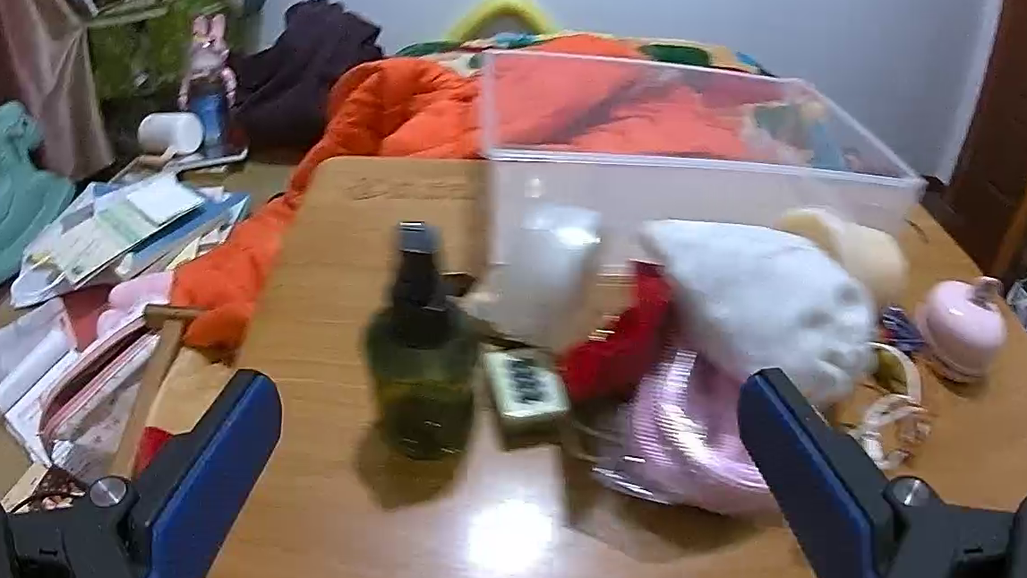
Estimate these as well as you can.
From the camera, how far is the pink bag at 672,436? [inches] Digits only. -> 6.7
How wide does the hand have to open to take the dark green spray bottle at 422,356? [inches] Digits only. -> 1.5
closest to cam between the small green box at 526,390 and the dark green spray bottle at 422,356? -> dark green spray bottle
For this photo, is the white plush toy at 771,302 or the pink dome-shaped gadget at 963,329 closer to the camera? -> white plush toy
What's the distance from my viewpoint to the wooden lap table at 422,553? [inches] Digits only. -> 6.3
